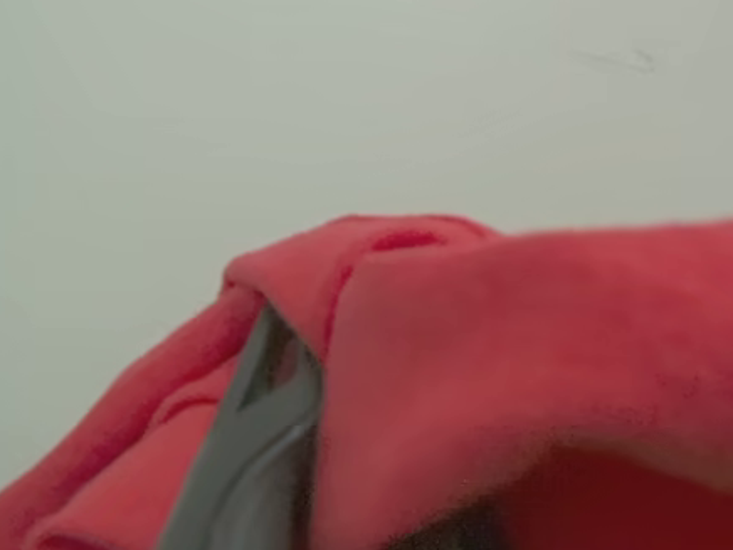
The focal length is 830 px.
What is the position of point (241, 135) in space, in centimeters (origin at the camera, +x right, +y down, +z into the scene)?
(-7.9, -8.8, 51.1)

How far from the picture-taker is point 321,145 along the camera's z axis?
0.52 meters

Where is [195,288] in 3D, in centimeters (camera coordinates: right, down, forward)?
(-10.8, 0.8, 52.0)

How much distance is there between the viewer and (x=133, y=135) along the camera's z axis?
501mm

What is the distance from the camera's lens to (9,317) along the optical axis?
1.652ft

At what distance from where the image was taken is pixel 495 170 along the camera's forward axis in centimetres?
53.6

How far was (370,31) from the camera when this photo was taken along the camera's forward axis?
1.710 ft

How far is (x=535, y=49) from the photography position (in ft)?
1.82

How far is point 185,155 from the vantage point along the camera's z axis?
50.7 centimetres

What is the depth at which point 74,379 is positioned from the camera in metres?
0.52

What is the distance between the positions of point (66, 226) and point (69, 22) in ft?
0.40

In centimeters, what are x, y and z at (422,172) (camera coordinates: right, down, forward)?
(3.6, -6.7, 52.8)

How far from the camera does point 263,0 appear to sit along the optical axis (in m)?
0.50
